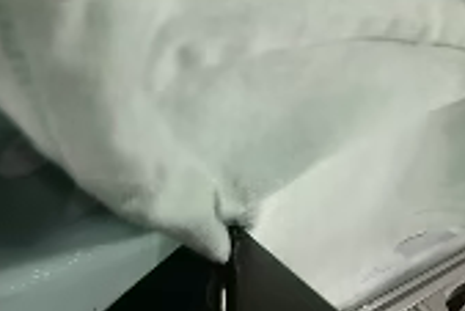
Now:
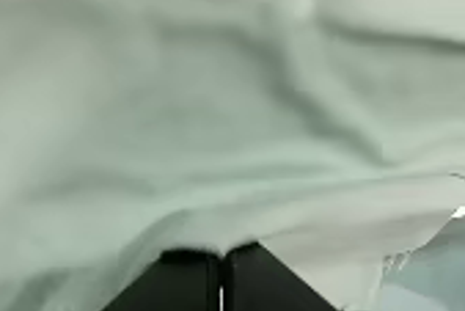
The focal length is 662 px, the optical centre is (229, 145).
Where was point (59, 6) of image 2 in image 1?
out of view
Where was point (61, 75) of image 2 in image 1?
out of view
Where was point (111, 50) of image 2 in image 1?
out of view
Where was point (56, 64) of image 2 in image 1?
out of view
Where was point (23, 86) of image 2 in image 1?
out of view
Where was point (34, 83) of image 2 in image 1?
out of view
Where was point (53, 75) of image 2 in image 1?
out of view
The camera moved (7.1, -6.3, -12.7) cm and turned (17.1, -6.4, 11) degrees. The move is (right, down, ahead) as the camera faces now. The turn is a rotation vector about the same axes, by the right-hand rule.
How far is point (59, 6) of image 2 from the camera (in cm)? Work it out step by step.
Same point in image 1: out of view, so can't triangulate
Depth: about 19.4 cm
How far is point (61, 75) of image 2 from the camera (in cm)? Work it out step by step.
Same point in image 1: out of view, so can't triangulate
Depth: about 20.3 cm
